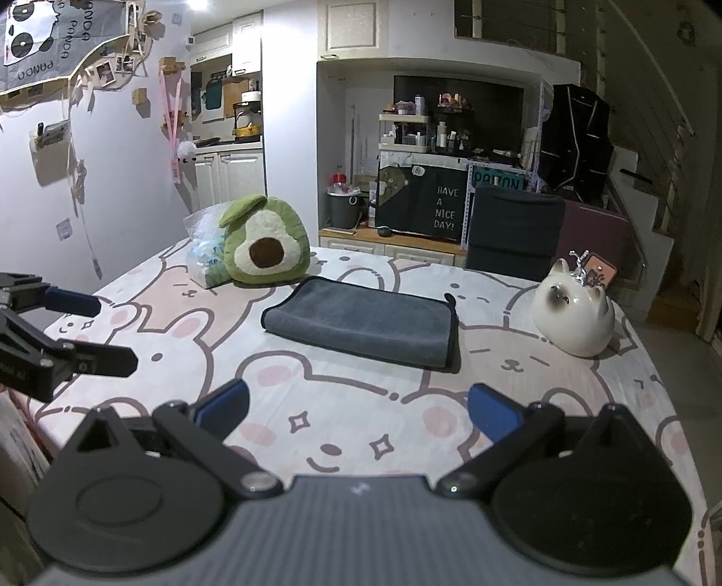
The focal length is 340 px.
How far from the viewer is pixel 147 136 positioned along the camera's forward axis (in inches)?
38.33

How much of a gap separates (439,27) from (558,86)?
2.574ft

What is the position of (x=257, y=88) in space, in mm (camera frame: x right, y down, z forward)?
(-872, -1756, 2410)

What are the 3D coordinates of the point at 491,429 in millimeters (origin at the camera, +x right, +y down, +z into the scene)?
(47, 49, 109)

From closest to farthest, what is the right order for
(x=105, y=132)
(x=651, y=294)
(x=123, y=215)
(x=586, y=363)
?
1. (x=586, y=363)
2. (x=105, y=132)
3. (x=123, y=215)
4. (x=651, y=294)

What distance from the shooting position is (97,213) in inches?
33.64

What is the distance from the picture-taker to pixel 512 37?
145.3cm

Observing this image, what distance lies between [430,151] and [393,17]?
3.182 ft

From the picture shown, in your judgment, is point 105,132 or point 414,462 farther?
point 105,132

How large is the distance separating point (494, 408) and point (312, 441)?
0.298m

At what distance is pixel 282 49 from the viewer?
6.138 feet

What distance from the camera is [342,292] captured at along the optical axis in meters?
0.637

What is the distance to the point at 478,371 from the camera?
18.21 inches

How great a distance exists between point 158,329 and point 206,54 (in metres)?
2.753

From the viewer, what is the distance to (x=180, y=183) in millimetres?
1204

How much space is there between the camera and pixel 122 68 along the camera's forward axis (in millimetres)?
745

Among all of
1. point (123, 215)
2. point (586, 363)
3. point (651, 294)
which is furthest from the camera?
point (651, 294)

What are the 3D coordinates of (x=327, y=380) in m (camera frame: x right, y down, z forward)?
(-0.045, 0.117, 0.446)

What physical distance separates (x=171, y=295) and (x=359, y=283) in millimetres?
401

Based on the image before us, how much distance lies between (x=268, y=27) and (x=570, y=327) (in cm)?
255.9

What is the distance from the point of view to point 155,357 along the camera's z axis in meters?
0.467

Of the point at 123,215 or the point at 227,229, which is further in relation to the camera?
the point at 123,215

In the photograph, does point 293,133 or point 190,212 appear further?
point 293,133
